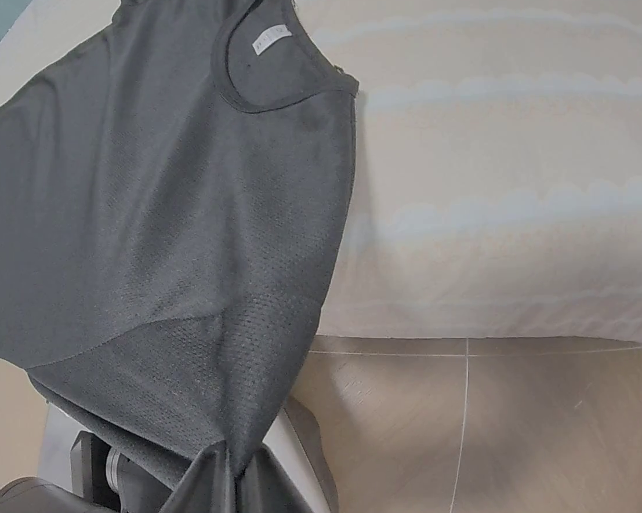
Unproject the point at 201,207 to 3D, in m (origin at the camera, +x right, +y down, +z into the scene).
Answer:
(-0.071, -0.032, 0.174)

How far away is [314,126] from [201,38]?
175mm

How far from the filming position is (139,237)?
170 millimetres

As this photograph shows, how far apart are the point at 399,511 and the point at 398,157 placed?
0.610 metres

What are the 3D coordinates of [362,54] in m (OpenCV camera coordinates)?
(0.035, -0.136, 0.193)

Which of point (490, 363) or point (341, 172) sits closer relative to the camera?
point (341, 172)

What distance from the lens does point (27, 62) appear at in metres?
0.377

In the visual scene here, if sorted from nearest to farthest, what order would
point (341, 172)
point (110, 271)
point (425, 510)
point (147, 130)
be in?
point (341, 172)
point (110, 271)
point (147, 130)
point (425, 510)

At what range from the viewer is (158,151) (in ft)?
0.634

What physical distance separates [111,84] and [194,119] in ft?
0.471

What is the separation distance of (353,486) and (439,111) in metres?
0.594

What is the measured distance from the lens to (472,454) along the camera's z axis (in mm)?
481

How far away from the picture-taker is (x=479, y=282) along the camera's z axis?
18.1 centimetres

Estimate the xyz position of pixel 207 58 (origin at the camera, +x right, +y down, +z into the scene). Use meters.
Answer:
(-0.083, -0.167, 0.215)

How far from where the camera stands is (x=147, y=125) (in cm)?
20.9

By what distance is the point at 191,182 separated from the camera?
0.583 feet

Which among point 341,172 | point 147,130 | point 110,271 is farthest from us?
point 147,130

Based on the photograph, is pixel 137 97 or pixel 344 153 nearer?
pixel 344 153

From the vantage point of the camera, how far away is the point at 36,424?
57.5 cm

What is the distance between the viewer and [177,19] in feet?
0.817

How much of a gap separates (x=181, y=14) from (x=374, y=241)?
0.314m

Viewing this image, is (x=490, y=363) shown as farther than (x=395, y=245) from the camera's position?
Yes

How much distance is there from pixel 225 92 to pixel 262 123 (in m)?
0.048
